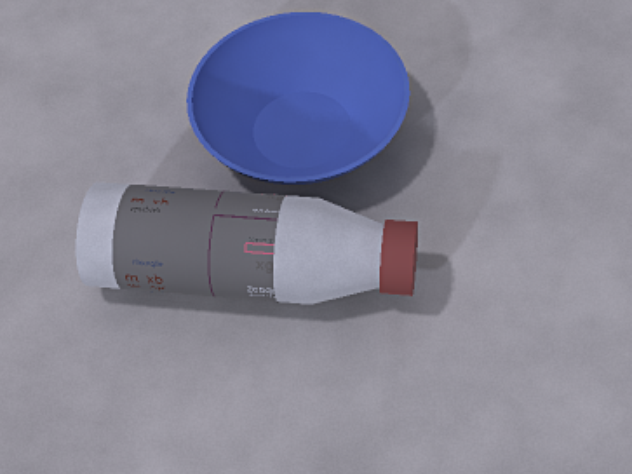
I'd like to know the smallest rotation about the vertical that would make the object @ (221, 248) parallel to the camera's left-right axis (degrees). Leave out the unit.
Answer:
8
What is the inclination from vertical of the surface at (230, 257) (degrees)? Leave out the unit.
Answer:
44
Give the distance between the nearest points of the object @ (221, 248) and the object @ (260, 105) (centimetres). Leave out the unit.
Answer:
0.8
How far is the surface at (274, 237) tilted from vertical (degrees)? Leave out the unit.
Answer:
68
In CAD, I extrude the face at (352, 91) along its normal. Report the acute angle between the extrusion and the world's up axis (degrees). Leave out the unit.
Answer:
39
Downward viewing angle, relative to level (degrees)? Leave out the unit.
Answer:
56
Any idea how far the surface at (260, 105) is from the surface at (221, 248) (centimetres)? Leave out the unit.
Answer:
11.0
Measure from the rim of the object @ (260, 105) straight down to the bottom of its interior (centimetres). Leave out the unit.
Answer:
2.7
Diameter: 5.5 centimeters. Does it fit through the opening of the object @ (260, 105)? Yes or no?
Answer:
Yes.
